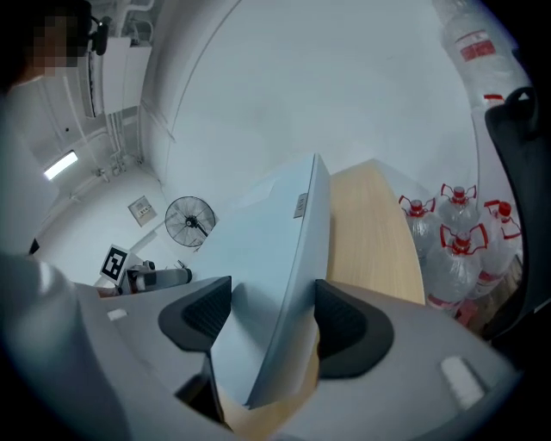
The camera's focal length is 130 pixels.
[INFO] distance camera to point (364,244): 0.236 metres.
[INFO] distance camera to point (276,139): 0.761 metres.
[INFO] distance camera to point (213,190): 1.457 metres.
